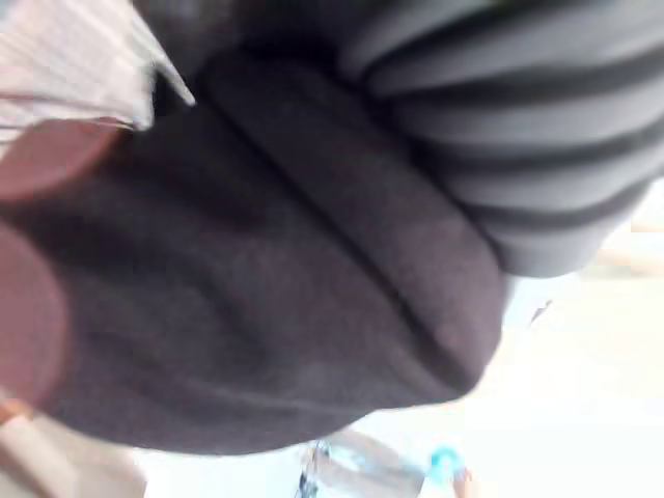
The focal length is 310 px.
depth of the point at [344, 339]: 6.7 centimeters
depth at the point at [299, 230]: 6.5 centimeters
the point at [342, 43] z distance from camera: 6.2 centimeters
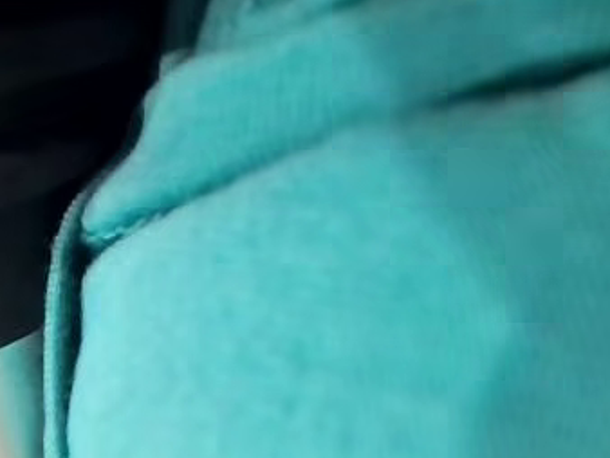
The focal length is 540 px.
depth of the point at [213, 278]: 5.0 centimeters
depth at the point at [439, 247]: 4.5 centimeters
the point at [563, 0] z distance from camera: 4.9 centimeters
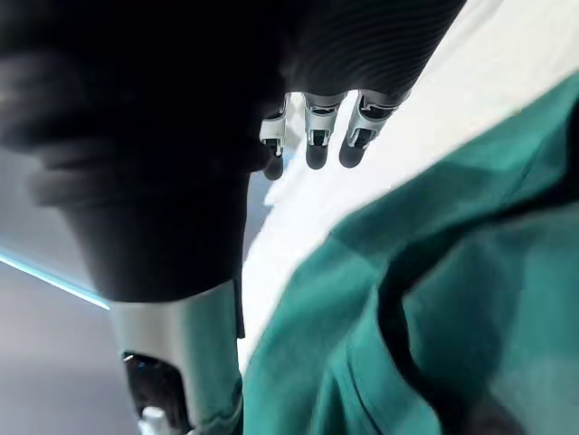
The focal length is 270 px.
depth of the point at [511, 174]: 13.8 centimeters
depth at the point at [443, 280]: 12.6 centimeters
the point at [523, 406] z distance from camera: 9.2 centimeters
